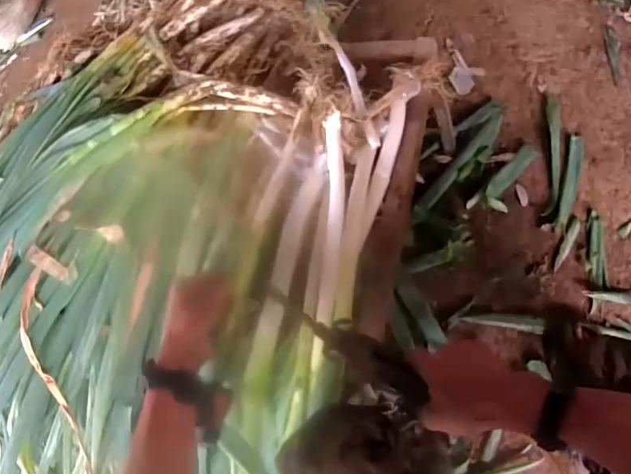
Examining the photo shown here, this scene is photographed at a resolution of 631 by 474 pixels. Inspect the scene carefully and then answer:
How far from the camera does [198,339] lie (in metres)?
0.514

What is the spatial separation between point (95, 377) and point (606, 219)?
3.021 feet

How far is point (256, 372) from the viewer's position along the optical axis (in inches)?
23.07

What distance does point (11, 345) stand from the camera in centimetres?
54.1

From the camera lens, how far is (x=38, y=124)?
644 millimetres

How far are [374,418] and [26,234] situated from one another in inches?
20.60

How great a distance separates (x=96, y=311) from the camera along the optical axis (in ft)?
1.966

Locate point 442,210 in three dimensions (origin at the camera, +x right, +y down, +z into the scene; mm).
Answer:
(255, -53, 966)

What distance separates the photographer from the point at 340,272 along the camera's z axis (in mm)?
610

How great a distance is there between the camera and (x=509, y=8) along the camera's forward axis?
1087 mm

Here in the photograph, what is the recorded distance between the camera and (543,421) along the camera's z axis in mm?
361

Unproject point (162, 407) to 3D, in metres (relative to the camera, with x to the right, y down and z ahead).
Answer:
(-0.141, 0.158, 0.420)

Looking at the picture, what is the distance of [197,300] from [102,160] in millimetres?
268

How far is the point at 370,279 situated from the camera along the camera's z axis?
61.4cm

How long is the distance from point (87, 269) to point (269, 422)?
30.9cm

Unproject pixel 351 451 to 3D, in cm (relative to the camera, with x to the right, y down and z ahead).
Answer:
(3.4, 19.3, 41.4)
